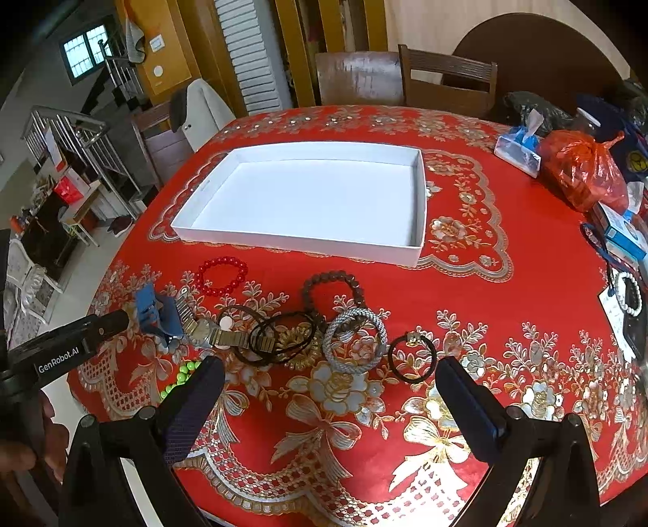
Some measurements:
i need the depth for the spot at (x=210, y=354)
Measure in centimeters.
23.4
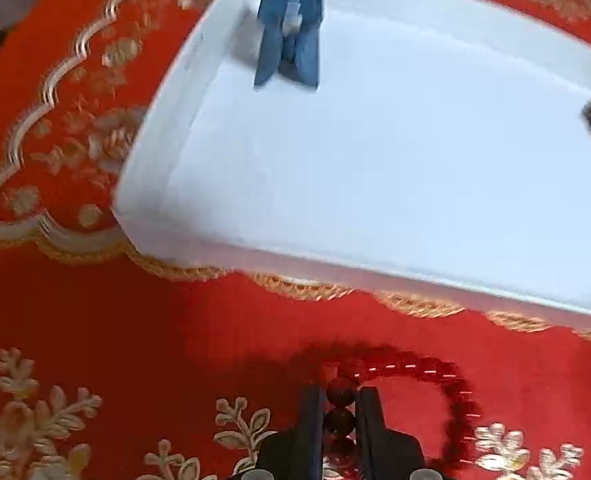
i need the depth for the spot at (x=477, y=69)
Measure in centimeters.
23.4
